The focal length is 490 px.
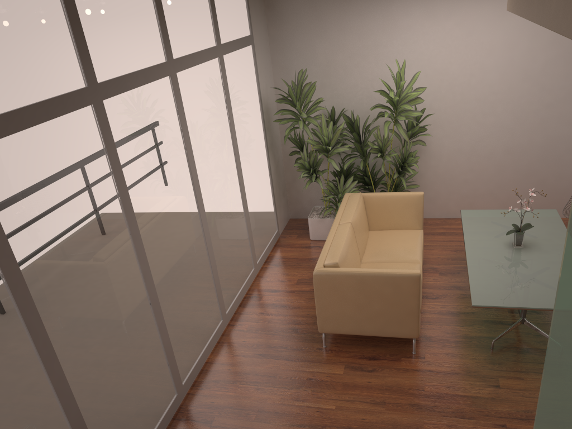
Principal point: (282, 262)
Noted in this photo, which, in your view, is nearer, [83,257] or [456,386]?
[83,257]

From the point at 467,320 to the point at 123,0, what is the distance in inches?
149

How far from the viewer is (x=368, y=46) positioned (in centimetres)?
576

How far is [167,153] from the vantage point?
12.3 feet

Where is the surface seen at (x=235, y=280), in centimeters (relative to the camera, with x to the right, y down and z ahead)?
(-49, 18, 512)

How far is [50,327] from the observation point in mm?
2604

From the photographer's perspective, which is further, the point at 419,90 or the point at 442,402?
the point at 419,90

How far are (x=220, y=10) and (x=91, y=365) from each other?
345 cm

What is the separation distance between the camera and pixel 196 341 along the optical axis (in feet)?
14.0

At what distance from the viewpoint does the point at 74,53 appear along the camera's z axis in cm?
273

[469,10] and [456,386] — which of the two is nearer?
[456,386]

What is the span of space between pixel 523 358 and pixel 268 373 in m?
2.10

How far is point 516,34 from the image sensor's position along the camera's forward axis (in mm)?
5325

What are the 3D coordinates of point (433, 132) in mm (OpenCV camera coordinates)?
(1849, -1590, 6042)

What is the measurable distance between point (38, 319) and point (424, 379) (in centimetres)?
285

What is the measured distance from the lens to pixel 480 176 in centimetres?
615

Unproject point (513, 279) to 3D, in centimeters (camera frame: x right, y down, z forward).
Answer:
(189, 14, 405)

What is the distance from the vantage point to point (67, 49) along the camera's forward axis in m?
2.68

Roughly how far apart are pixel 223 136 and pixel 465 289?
9.35ft

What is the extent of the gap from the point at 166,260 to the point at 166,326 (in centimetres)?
51

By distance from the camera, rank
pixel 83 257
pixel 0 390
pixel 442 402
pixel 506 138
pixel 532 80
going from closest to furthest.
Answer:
pixel 0 390, pixel 83 257, pixel 442 402, pixel 532 80, pixel 506 138

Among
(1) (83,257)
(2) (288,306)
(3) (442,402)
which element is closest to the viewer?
(1) (83,257)

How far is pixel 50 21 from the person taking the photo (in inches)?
101
